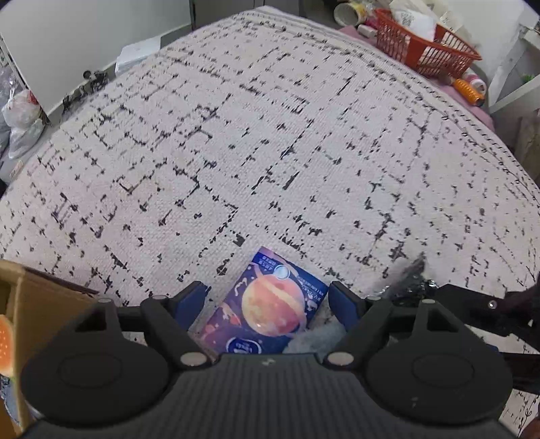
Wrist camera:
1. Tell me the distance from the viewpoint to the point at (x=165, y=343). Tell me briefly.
Depth: 6.5 centimeters.
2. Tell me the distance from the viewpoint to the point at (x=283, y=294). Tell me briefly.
Depth: 14.0 centimeters.
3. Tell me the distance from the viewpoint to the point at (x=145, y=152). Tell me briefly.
Depth: 19.5 centimeters.
